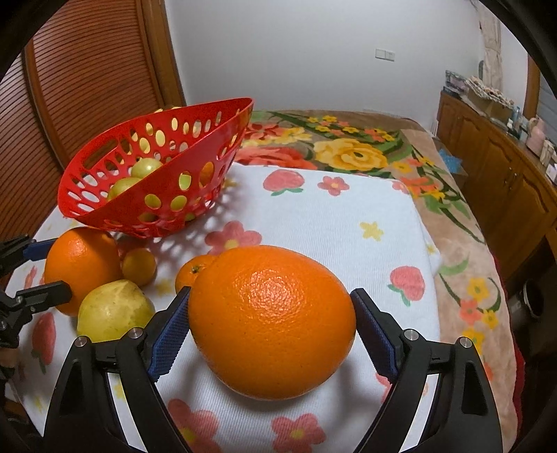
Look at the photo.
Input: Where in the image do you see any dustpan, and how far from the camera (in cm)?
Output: No dustpan visible
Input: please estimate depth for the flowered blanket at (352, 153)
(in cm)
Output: 80.6
